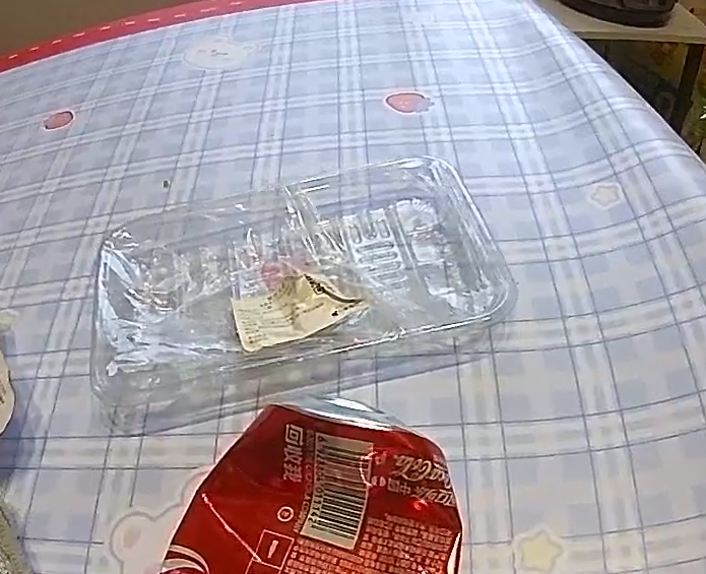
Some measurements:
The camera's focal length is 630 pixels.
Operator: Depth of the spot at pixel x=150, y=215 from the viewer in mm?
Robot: 342
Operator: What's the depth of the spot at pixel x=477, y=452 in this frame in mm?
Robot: 234
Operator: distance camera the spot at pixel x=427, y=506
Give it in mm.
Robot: 182
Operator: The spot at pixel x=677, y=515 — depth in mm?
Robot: 200
